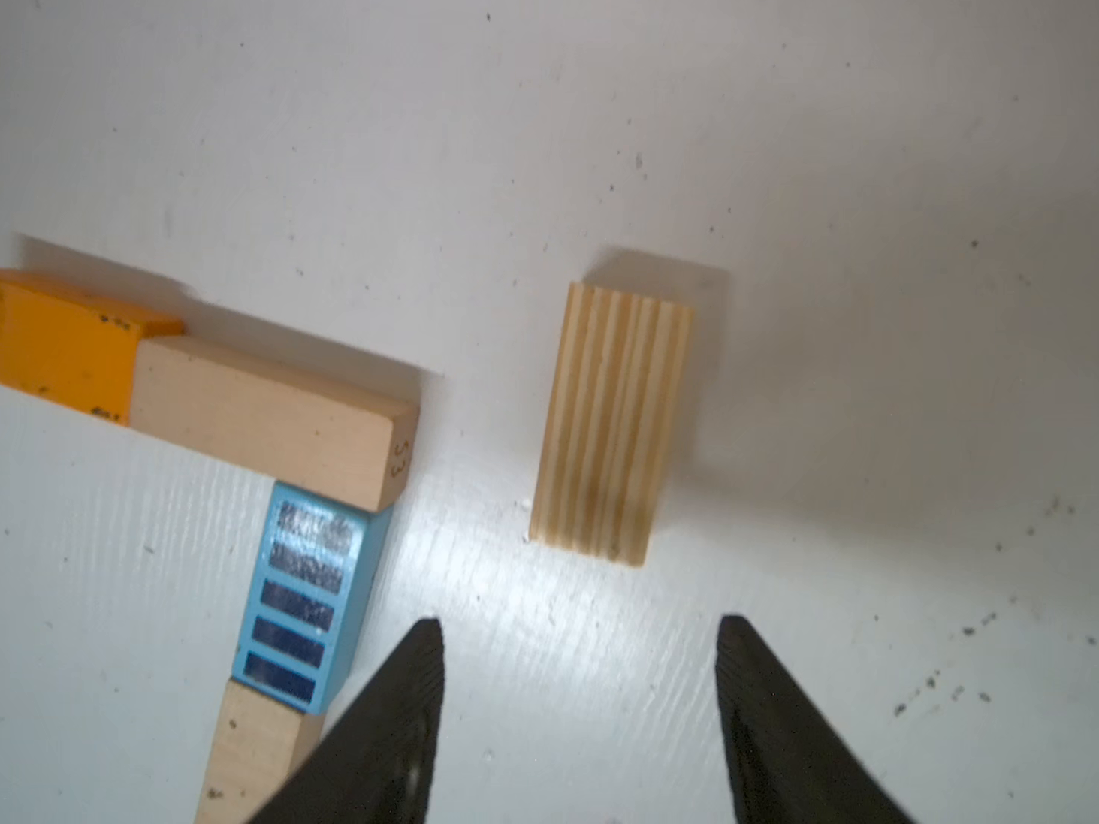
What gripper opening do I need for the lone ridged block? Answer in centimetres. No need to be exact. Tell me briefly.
3 cm or so.

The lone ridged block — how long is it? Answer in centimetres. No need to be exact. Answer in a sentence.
It's 6 cm long.

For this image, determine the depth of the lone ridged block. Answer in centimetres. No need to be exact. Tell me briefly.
Around 13 cm.

